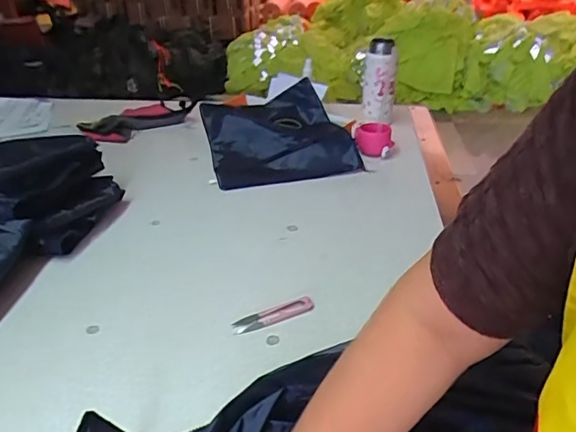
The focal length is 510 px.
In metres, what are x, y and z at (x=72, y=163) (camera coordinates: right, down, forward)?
(-0.351, -0.085, 0.825)

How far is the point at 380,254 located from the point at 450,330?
672 mm

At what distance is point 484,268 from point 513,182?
58mm

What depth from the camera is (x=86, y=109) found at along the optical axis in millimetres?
1319

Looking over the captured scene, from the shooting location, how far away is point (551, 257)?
0.278 meters

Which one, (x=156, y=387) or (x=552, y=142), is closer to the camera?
(x=552, y=142)

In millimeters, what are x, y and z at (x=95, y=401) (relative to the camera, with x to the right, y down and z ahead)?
(-197, 190, 520)

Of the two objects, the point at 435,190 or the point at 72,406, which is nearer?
the point at 72,406

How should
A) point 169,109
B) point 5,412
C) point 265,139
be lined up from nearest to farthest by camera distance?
1. point 5,412
2. point 265,139
3. point 169,109

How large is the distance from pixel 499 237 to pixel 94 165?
73.6 centimetres

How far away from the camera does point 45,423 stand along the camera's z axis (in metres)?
0.501

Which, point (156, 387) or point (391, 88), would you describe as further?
point (391, 88)

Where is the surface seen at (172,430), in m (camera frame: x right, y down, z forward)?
(-0.112, 0.209, 0.496)

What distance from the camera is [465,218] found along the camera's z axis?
33.3cm

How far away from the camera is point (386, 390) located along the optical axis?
357 mm

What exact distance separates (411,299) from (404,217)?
70.0 centimetres

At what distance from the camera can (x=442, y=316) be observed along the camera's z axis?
36.1cm

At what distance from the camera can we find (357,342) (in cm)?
38.5

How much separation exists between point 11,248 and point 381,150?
665mm

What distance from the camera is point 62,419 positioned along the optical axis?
1.657 ft

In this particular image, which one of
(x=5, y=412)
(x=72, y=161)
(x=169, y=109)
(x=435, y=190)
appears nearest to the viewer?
(x=5, y=412)

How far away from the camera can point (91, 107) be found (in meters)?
1.295

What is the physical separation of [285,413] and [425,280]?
178 millimetres
